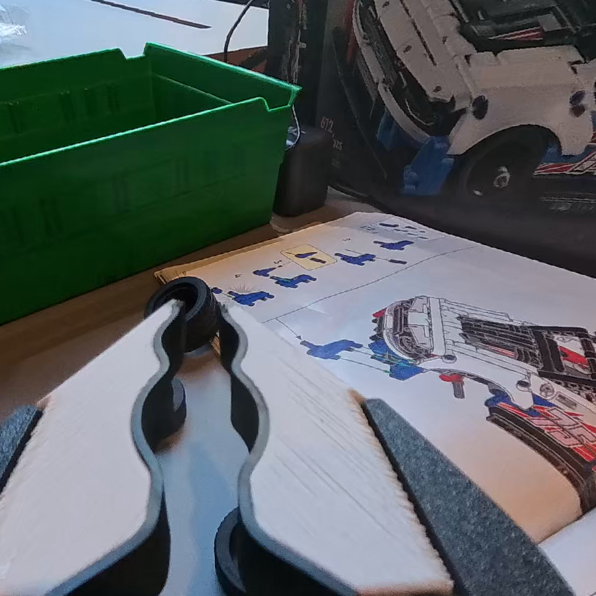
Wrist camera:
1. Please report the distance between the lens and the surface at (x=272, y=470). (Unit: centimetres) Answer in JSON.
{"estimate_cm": 7.9}
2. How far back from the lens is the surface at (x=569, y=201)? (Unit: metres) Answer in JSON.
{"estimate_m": 0.335}
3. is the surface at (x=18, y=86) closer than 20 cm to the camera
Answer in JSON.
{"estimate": false}
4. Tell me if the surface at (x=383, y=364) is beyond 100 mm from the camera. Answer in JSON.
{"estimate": true}
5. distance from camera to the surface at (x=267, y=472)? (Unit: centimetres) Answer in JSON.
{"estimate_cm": 7.9}
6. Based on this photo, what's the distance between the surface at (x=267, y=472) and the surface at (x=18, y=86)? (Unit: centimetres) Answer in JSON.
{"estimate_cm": 45.6}
